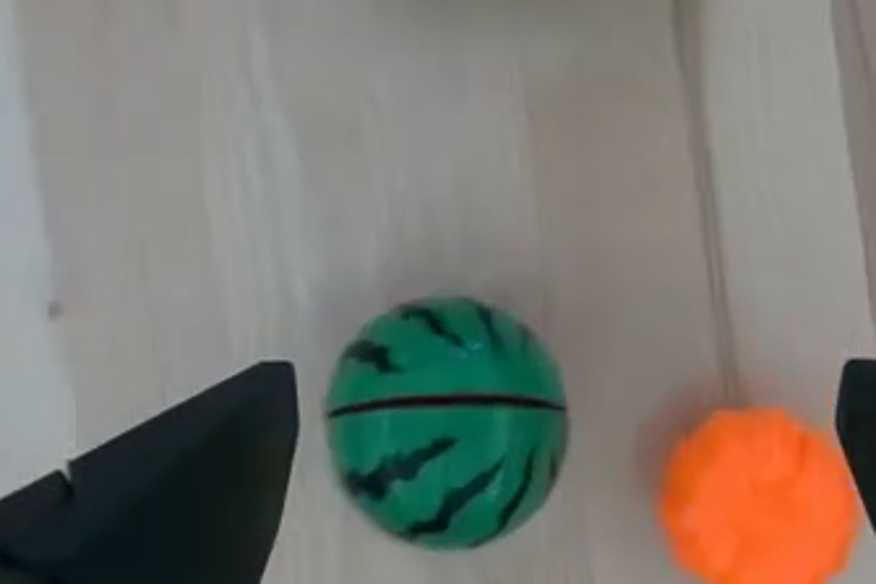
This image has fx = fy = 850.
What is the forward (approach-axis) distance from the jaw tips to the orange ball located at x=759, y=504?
about 0.080 m
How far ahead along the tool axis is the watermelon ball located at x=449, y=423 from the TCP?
about 0.068 m
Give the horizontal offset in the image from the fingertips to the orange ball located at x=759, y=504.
0.054 m to the right
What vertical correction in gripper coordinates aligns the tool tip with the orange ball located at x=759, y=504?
0.074 m down
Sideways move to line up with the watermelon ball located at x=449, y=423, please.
0.021 m to the left
